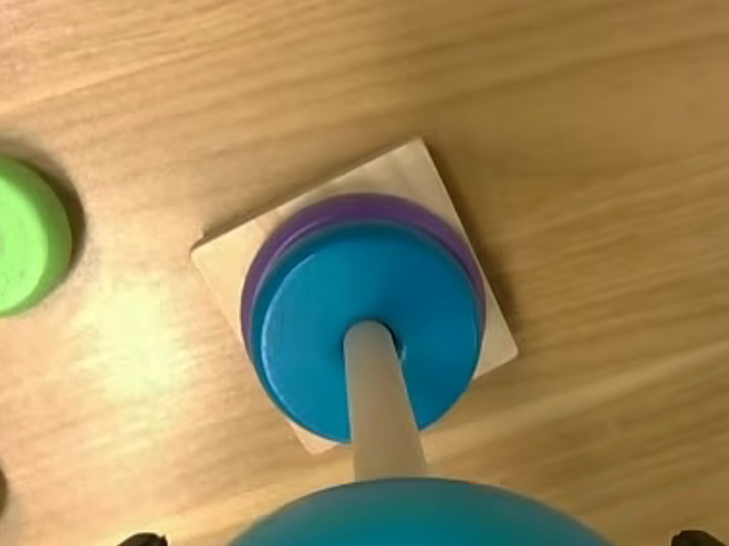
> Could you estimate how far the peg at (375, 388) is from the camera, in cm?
about 17.1 cm
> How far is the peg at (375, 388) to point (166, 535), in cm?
about 16.4 cm
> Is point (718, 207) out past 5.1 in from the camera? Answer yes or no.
yes
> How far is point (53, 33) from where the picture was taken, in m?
about 0.246 m
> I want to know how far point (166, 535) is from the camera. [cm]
about 29.3 cm
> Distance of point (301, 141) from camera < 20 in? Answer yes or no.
yes
